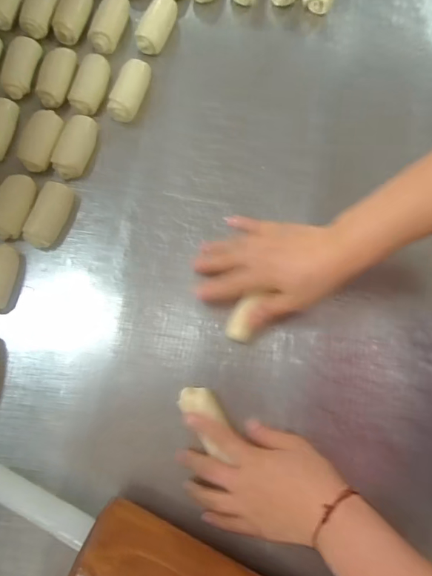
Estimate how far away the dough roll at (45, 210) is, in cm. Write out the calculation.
Edge pixels: (64, 183), (34, 247)
Actual span ≈ 7.7 cm
Apparent span = √((64 − 34)² + (247 − 183)²) = 71 px
Focal length ≈ 430 px
Depth = focal length × actual span ÷ apparent span = 430 × 7.7 ÷ 71 = 46.6 cm
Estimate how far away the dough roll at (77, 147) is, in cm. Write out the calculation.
Edge pixels: (88, 116), (61, 179)
Actual span ≈ 7.9 cm
Apparent span = √((88 − 61)² + (179 − 116)²) = 69 px
Depth = focal length × actual span ÷ apparent span = 430 × 7.9 ÷ 69 = 49.2 cm
